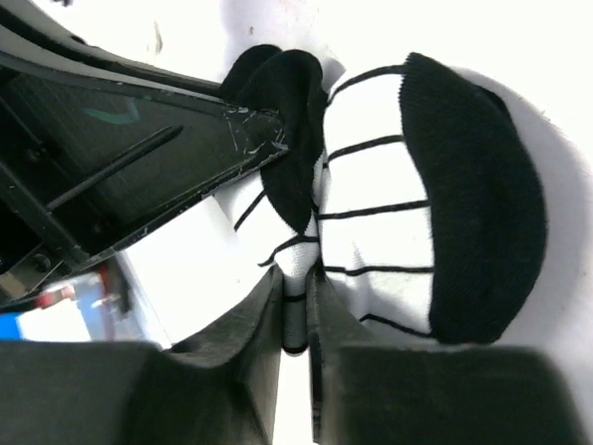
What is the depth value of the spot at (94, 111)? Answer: approx. 127 millimetres
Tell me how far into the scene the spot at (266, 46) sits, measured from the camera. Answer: approx. 135 millimetres
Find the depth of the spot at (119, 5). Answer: approx. 265 millimetres
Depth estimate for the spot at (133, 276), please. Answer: approx. 411 millimetres
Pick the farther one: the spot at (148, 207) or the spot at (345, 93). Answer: the spot at (148, 207)
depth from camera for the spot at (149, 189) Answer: approx. 140 millimetres
